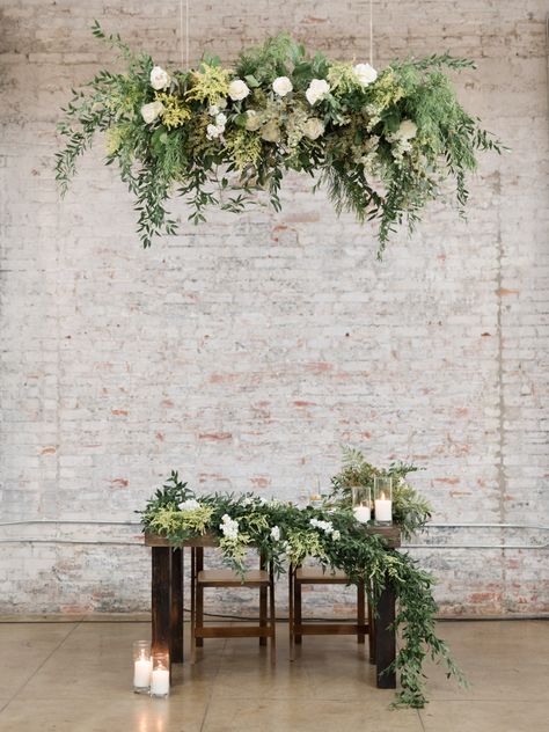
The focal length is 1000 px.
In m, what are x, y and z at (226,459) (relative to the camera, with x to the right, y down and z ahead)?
(-0.33, 0.64, 6.91)

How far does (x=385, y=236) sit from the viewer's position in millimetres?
4477

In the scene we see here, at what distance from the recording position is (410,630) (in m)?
4.81

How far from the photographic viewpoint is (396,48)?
6.98 meters

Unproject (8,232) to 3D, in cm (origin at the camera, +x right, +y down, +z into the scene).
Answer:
(-185, -93, 696)

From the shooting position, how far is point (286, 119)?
13.1 ft

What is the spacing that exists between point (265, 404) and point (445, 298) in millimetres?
1447

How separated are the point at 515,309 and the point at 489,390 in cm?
59

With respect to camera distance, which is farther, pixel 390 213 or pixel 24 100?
pixel 24 100

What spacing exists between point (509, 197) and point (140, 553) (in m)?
3.55

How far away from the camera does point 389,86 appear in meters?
3.95

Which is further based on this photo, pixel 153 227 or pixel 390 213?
pixel 153 227

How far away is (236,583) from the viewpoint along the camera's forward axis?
5.41 metres

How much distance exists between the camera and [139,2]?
7.01 meters

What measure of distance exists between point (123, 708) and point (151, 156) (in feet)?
8.22

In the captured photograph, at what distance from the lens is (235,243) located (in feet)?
22.8

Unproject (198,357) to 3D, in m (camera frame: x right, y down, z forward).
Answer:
(-0.53, -0.06, 6.93)

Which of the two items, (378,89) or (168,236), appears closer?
(378,89)

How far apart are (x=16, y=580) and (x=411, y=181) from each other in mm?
4201

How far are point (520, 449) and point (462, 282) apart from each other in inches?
48.1

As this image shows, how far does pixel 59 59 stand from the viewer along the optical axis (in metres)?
7.03
